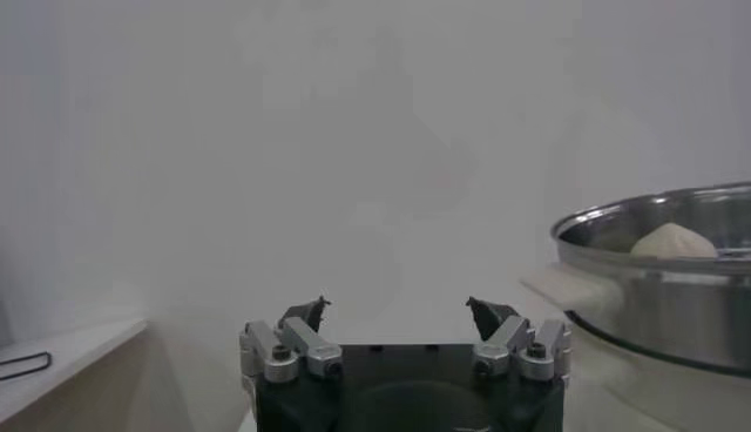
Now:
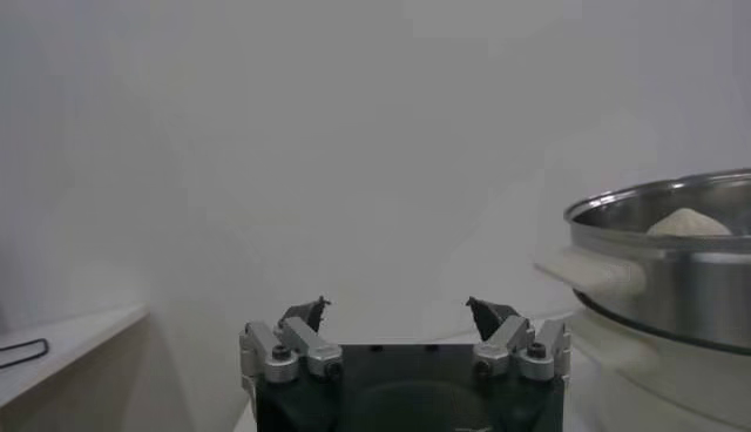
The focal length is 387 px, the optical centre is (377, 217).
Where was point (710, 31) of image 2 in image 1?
[698, 45]
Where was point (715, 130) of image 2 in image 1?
[705, 142]
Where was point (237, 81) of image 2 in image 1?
[235, 97]
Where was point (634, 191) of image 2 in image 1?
[619, 206]
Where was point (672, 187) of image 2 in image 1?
[656, 202]
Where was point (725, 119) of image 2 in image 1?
[715, 130]
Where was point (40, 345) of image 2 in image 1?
[43, 358]
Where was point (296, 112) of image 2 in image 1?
[293, 127]
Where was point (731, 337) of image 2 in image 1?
[704, 355]
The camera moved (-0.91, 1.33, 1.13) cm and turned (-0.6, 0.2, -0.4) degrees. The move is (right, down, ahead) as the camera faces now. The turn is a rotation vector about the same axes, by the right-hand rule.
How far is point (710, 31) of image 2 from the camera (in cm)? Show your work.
Same point in image 1: (698, 45)
Lens distortion: small
Corrected for the turn = (698, 45) rotated by (0.6, -0.2, 0.4) degrees = (698, 43)
Parallax in x = 698 - 710 = -12 px
Pixels from centre = 698 - 377 = 321 px
Depth = (focal length * move right - pixels from centre * move ahead) / parallax = (387 * (-0.91) - 321 * 1.13) / (-12) = (-352.17 - 362.73) / (-12) = -714.9 / (-12) = 59.6 cm
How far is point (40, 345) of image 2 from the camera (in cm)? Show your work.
Same point in image 1: (43, 358)
Lens distortion: small
Corrected for the turn = (43, 358) rotated by (0.6, -0.2, 0.4) degrees = (41, 352)
Parallax in y = 352 - 345 = 7 px, too small to triangulate
Estimated depth ≈ 53.0 cm
